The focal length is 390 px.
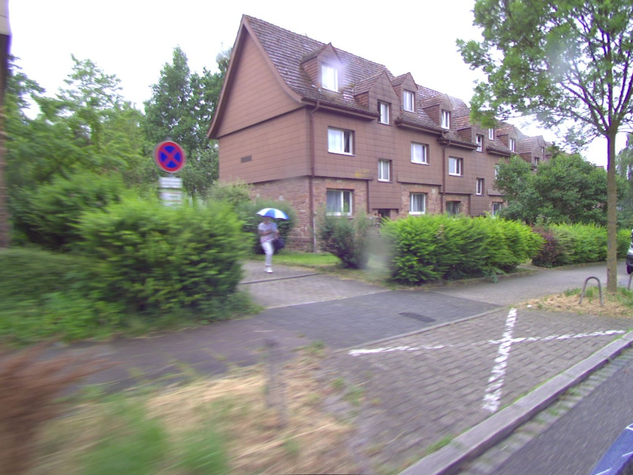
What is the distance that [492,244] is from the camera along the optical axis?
11202 mm

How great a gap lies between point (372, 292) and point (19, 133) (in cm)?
1204

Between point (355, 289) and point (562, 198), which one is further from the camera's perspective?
point (562, 198)

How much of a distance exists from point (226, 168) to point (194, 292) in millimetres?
16793

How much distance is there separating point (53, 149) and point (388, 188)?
13.9 metres

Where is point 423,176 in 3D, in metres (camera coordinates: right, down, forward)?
(5.89, -3.22, 21.44)

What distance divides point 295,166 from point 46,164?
8.84 meters

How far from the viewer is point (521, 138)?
35019mm

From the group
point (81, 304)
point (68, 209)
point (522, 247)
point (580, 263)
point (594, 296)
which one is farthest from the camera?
point (580, 263)

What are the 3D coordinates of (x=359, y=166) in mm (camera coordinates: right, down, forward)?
(2005, -3179, 18218)

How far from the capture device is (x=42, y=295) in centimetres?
516

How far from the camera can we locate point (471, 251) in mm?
10279

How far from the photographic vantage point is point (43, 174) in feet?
43.4

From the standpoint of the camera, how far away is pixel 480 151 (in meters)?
25.6

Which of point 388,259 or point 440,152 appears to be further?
point 440,152

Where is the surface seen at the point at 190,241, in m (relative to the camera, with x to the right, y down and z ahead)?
(-1.83, 0.05, 5.75)

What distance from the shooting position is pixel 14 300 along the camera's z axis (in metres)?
5.10

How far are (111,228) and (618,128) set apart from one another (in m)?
9.83

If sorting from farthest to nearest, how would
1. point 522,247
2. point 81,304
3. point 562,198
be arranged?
point 562,198
point 522,247
point 81,304

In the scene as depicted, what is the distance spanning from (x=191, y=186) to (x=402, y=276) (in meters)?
21.7

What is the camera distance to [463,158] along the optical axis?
2435 centimetres

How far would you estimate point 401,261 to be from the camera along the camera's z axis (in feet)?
29.6

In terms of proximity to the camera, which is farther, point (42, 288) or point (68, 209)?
point (68, 209)
